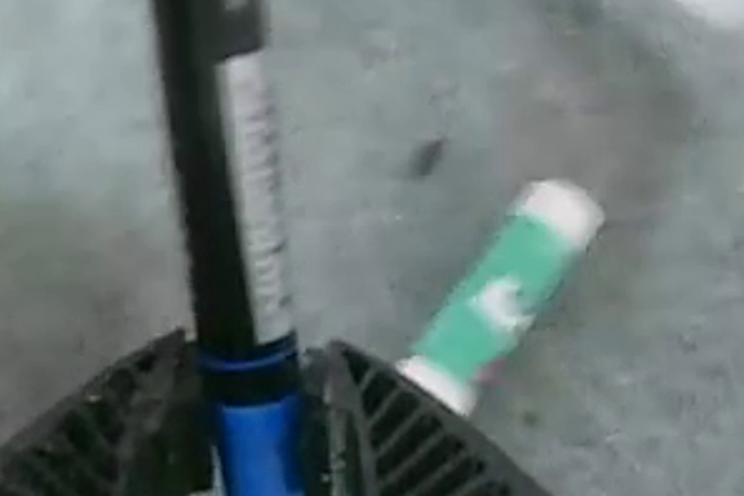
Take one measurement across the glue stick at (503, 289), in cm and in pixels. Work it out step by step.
True span ≈ 2.0 cm
Opposite edges: (474, 268), (537, 313)
Apparent span = √((537 − 474)² + (313 − 268)²) = 77 px
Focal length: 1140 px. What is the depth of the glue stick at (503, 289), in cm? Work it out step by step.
Distance from the camera = focal length × true span ÷ apparent span = 1140 × 2.0 ÷ 77 = 29.6 cm
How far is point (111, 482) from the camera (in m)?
0.110
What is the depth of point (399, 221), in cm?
30.3
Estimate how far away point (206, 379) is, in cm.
13.3
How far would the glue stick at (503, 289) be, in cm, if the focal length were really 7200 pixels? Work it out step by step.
Distance from the camera = focal length × true span ÷ apparent span = 7200 × 2.0 ÷ 77 = 187.0 cm
